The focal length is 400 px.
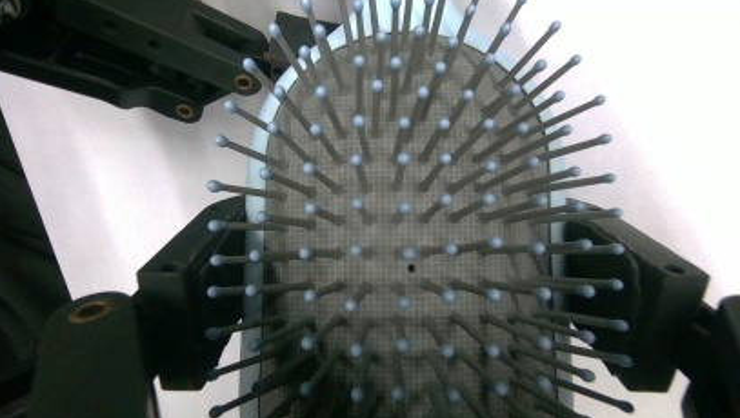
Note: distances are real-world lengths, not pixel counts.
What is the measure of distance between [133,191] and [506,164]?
0.131m

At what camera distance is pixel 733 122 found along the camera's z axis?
0.440 ft

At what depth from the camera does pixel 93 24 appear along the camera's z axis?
9.3 cm

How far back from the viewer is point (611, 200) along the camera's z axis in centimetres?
13.6

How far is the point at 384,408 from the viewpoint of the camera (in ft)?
0.244

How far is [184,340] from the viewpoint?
6.5cm

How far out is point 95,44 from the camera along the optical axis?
0.338ft

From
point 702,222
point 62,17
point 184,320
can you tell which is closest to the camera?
point 184,320

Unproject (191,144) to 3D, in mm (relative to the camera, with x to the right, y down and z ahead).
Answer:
(-65, -24, 144)

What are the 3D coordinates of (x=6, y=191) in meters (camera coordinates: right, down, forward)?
(-0.183, -0.009, 0.196)

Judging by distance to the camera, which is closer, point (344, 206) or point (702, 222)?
point (344, 206)

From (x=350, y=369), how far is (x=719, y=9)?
16.9cm

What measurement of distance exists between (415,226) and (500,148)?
2.5cm

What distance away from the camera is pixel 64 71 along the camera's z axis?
0.101 m

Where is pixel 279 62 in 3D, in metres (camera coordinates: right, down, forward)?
(-0.025, -0.041, 0.110)

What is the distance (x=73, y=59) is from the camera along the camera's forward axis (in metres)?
0.102

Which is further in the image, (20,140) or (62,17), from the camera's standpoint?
(20,140)

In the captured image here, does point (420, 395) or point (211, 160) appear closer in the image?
point (420, 395)

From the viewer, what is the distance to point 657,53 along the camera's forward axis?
13.6cm

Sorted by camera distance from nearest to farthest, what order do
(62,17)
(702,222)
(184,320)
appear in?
(184,320), (62,17), (702,222)

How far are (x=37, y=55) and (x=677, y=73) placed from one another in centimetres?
19.3

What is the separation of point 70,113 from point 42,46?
0.058 metres

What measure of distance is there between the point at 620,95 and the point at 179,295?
0.148 metres
